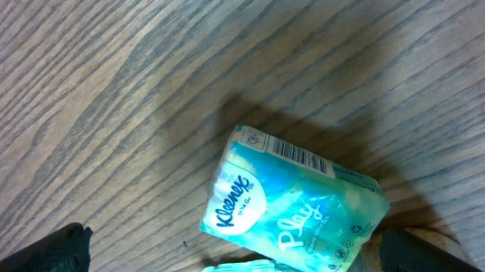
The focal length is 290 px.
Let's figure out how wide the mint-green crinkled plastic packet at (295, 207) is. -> 0.053 m
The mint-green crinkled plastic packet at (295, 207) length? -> 0.074 m
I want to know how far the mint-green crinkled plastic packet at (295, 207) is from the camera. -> 0.127 m
